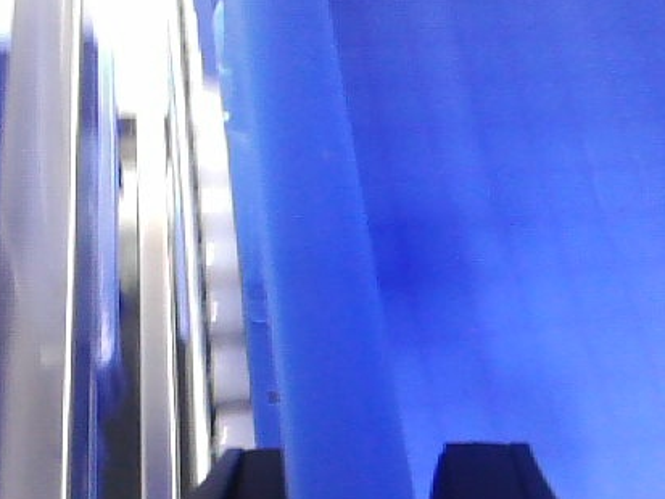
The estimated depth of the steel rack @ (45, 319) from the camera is 0.350 m.
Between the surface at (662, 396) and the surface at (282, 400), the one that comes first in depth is the surface at (282, 400).
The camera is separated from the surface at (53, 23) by 0.451 m.
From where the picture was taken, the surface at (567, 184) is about 0.300 m away.
